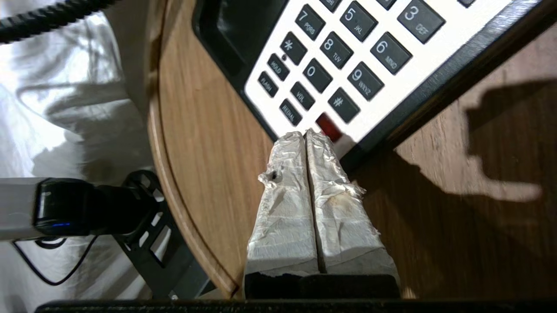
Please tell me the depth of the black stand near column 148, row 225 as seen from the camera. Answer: 0.530 meters.
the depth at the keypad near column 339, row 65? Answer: 0.127 meters.
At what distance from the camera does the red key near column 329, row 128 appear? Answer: 0.140 meters.
